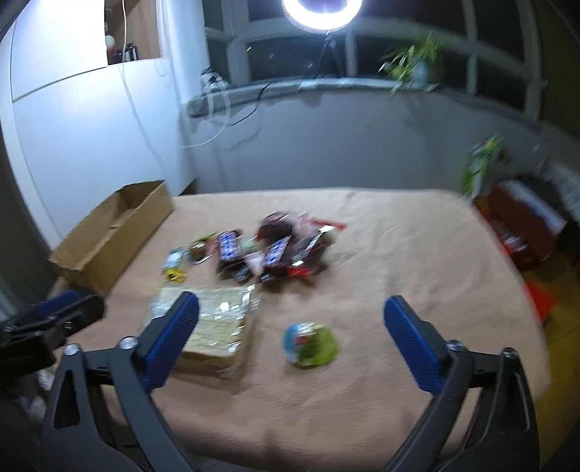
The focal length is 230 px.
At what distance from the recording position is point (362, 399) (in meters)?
0.153

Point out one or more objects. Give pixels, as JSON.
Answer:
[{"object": "red box", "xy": [519, 233]}]

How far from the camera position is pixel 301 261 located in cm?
26.4

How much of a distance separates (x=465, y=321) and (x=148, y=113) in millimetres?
886

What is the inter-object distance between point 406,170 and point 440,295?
0.661m

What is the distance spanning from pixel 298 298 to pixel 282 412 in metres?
0.125

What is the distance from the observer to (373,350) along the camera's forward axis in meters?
0.188

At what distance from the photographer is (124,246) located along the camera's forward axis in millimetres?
299

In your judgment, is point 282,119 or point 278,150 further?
point 278,150

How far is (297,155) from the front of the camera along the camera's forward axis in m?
0.783

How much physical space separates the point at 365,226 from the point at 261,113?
587mm

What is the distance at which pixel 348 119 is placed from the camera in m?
0.675

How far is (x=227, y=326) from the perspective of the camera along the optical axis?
0.625 ft

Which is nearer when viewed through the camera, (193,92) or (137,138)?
(137,138)

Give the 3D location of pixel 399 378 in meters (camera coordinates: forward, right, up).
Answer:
(0.160, 0.097, -0.127)

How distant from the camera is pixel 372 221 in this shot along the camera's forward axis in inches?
13.42

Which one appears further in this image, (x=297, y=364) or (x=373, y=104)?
(x=373, y=104)

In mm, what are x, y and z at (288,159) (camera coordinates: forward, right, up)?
(798, -4, 272)
